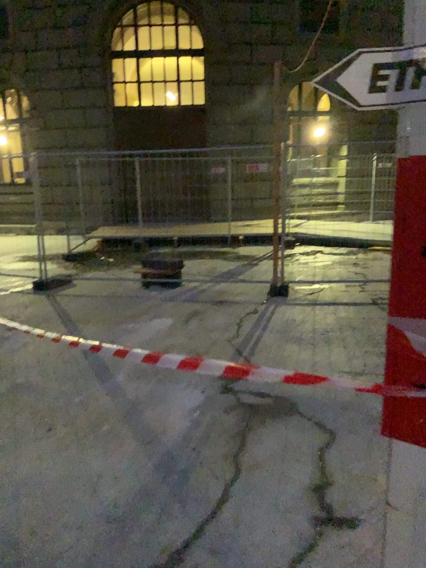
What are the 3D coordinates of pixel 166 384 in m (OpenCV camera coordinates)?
(-0.35, 0.82, 3.67)

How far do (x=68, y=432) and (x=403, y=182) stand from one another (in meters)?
2.71

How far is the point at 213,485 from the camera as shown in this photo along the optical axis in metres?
2.37

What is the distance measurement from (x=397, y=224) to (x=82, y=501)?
2.09 m

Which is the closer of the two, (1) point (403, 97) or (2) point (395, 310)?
(1) point (403, 97)

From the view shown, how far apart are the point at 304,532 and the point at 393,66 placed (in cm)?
195

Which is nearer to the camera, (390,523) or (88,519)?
(390,523)

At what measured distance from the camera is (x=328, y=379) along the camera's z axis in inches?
142

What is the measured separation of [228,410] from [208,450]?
514mm

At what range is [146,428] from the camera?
117 inches

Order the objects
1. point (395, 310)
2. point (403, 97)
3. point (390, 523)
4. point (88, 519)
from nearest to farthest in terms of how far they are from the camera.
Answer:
1. point (403, 97)
2. point (395, 310)
3. point (390, 523)
4. point (88, 519)

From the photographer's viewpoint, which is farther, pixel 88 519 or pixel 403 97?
pixel 88 519

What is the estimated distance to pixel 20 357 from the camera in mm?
4305

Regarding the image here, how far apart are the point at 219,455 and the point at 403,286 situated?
211 cm

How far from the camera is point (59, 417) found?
3125 millimetres

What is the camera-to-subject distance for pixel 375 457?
2.47m

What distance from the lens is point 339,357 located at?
414 cm

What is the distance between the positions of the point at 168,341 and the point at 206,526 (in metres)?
2.57

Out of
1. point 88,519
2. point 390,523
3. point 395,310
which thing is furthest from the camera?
point 88,519

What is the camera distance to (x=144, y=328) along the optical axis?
4902mm

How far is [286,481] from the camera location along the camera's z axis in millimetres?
2396

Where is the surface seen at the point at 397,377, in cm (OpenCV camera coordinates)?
(33, 18, 83)

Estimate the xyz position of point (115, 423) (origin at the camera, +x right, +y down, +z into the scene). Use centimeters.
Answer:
(-62, 94, 303)
